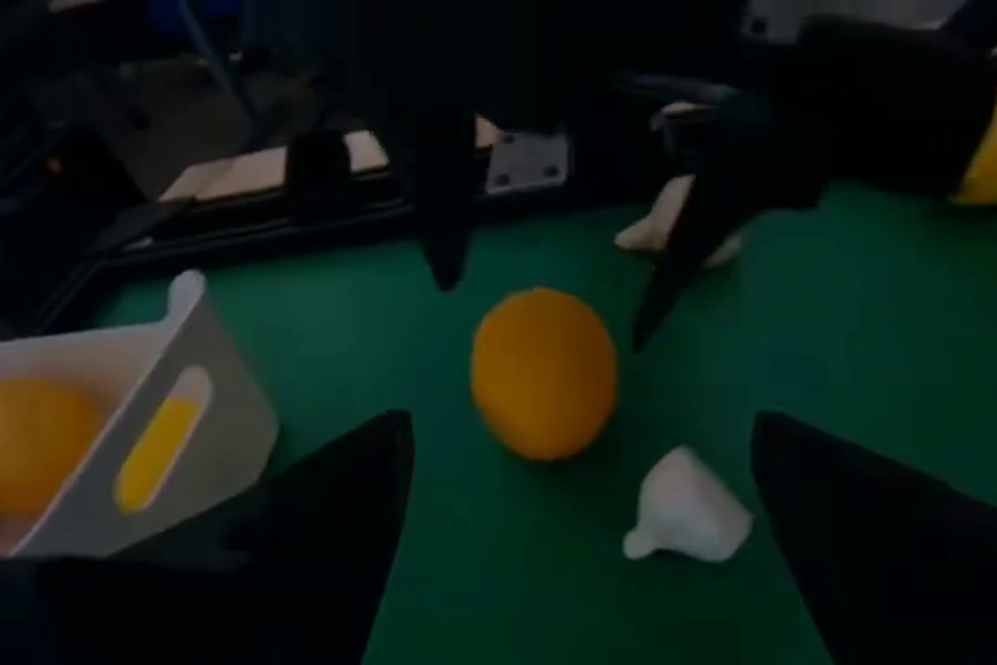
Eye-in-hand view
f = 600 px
Is the gripper's alignment error with respect to the fruit at (543, 350) at most 1 cm?
a. Yes
b. No
b
Which lateral direction should the white plastic basket at (178, 350) be displaced in so that it is horizontally centred in the frame, the camera remaining stationary?
a. right
b. left
a
Determine whether a 6.9 cm forward translation of the gripper leaves the fingertips short of the point level with the fruit at (543, 350).
a. No
b. Yes
b
